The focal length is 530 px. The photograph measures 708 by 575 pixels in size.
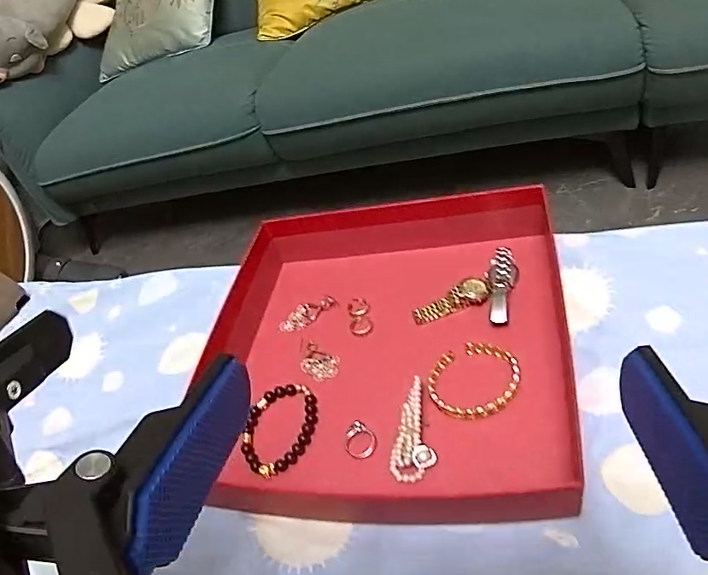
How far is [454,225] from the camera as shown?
1.361 ft

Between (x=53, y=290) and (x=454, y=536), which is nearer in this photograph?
(x=454, y=536)

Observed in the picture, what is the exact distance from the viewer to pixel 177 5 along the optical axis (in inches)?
46.82

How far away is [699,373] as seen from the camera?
27.2 centimetres

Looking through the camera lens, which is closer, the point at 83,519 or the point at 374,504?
the point at 83,519

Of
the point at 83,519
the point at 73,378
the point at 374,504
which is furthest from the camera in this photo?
the point at 73,378

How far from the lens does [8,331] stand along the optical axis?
21.63 inches

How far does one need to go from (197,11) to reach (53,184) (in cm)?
58.2

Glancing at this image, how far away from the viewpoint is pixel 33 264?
126.1 centimetres

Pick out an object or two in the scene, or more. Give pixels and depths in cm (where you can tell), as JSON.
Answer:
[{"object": "gold watch", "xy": [454, 301], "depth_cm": 37.9}, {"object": "silver watch", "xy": [501, 286], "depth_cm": 36.3}, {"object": "dark bead bracelet", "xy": [282, 431]}, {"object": "red tray", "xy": [551, 495], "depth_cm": 22.4}, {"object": "ring", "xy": [360, 440]}, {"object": "gold chain bracelet", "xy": [476, 380]}]

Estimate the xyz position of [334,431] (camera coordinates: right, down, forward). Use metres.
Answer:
(-0.015, 0.096, 0.339)

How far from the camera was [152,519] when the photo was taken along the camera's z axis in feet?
0.248

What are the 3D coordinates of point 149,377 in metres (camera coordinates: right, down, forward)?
(-0.178, 0.082, 0.431)

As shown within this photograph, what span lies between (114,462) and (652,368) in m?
0.104

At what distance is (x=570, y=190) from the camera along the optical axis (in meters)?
1.011

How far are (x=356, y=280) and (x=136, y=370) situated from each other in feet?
0.705

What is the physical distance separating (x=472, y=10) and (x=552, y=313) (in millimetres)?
745

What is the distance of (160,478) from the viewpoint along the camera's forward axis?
81 millimetres
